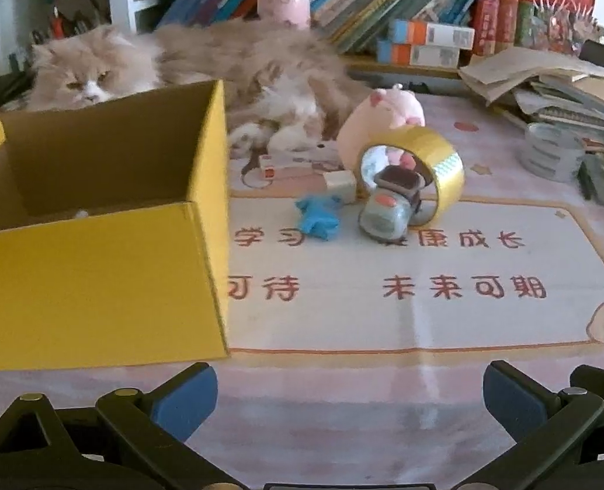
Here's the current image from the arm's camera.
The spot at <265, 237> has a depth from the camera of 14.8 inches.
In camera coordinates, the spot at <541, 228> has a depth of 15.0 inches.
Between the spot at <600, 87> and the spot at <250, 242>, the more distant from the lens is the spot at <600, 87>.
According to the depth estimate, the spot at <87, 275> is 8.5 inches from the camera.
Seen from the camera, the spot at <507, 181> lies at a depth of 17.9 inches.
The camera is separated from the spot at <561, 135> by 19.2 inches.
